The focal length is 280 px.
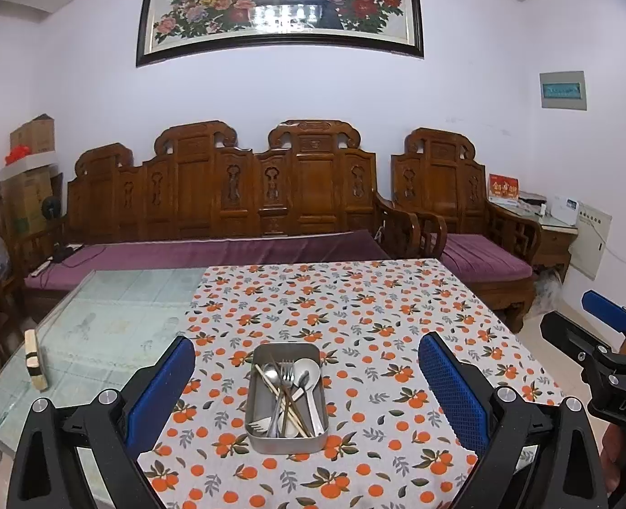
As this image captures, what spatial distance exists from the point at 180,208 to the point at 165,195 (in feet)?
0.429

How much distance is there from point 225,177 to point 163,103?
2.142ft

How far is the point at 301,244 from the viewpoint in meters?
1.415

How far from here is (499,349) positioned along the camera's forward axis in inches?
20.84

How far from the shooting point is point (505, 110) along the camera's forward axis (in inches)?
58.09

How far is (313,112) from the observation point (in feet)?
4.794

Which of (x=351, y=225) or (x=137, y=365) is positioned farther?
(x=351, y=225)

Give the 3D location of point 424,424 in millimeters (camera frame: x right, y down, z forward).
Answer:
(190, 284, 381)

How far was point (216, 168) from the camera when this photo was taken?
1.477 metres

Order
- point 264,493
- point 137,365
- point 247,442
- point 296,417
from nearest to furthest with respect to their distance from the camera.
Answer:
point 264,493 < point 247,442 < point 296,417 < point 137,365

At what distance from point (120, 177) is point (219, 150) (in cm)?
68.8

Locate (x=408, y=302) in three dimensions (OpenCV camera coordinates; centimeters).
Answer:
(26.3, 13.3, 73.2)

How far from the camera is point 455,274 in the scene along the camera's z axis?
109.5 cm

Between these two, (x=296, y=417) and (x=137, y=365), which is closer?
(x=296, y=417)

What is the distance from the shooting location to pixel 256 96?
1.401 meters

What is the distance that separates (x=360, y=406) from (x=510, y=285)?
1.132 meters

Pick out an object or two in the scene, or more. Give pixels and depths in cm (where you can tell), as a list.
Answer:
- glass-topped table (116,317)
- rectangular metal tray (258,442): 32.4 cm
- armchair (467,222): 162.1 cm
- small block (35,365)
- carved wooden sofa (235,203): 151.4 cm
- orange-patterned tablecloth (353,322): 65.6 cm

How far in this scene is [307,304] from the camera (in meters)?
0.732
